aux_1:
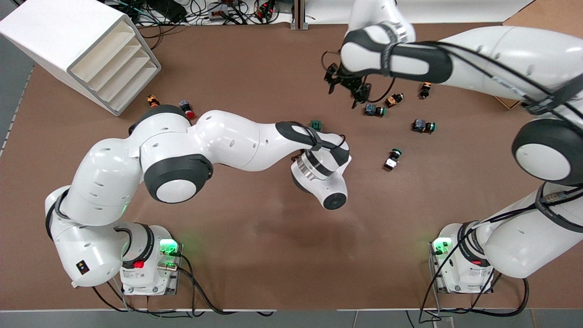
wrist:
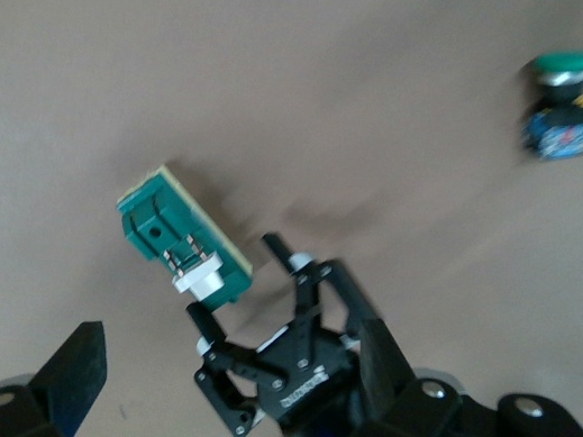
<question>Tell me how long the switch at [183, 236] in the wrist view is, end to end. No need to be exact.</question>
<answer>120 mm</answer>
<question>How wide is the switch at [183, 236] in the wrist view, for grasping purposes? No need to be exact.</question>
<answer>51 mm</answer>
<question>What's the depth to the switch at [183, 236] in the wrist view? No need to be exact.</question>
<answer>313 mm</answer>
